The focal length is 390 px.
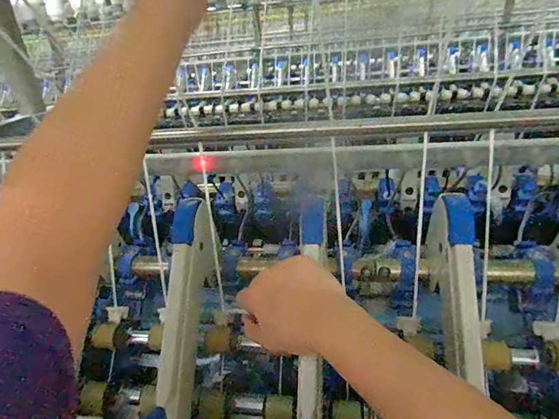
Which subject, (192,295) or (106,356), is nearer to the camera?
(192,295)

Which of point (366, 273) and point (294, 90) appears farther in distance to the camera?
point (294, 90)

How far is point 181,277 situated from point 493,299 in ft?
1.19

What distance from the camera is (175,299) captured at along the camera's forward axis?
39.4 centimetres

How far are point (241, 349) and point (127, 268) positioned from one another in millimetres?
185

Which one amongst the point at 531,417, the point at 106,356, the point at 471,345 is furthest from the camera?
the point at 106,356

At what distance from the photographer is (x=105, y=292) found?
482mm

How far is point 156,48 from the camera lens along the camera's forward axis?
0.31 metres

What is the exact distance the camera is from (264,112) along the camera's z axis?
26.48 inches

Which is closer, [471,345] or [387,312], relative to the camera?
[471,345]

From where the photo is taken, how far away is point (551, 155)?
0.46m

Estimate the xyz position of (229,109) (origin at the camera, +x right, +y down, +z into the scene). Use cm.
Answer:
(-8.5, -16.5, 66.3)

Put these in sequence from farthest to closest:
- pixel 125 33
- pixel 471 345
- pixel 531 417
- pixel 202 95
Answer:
pixel 202 95 → pixel 531 417 → pixel 471 345 → pixel 125 33

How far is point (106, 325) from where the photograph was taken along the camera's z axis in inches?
18.27

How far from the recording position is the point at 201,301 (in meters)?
0.43

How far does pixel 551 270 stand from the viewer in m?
0.43

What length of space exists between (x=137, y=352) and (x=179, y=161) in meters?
0.25

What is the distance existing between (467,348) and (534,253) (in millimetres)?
172

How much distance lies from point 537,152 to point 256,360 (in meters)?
0.40

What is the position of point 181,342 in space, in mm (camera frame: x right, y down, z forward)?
(-102, 137, 392)

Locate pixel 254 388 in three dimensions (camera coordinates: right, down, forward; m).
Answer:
(-0.029, 0.203, 0.434)

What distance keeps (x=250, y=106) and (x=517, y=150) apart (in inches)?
15.48

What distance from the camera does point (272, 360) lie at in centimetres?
44.7
